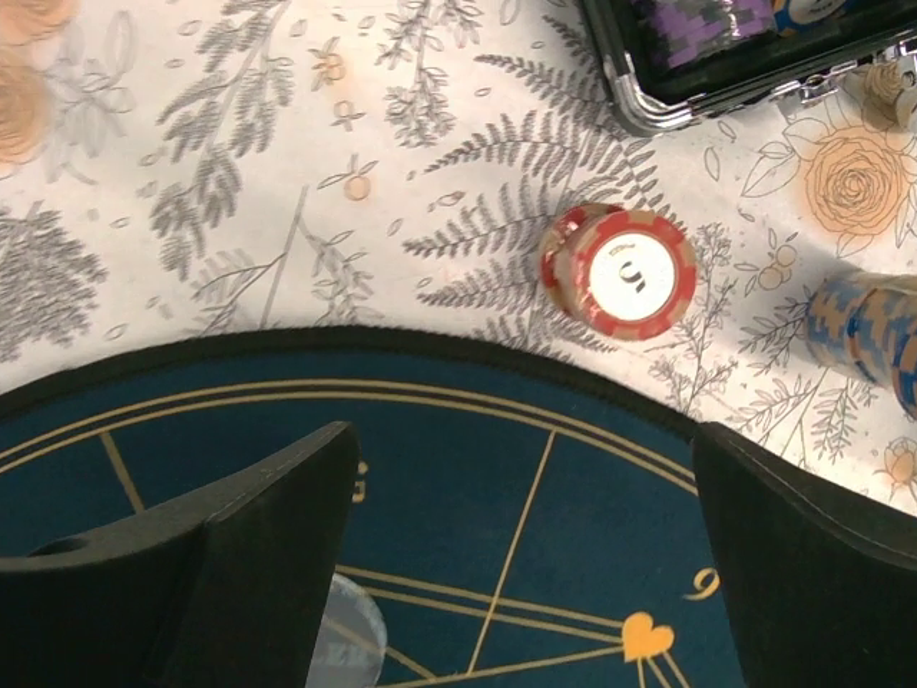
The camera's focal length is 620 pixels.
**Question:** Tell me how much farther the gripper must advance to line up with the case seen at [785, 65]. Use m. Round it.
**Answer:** 0.11m

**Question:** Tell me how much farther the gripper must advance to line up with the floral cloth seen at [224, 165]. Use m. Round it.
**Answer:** 0.11m

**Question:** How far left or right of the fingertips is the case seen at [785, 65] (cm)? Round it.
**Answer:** 8cm to the right

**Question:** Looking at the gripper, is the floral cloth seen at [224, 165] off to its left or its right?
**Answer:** left

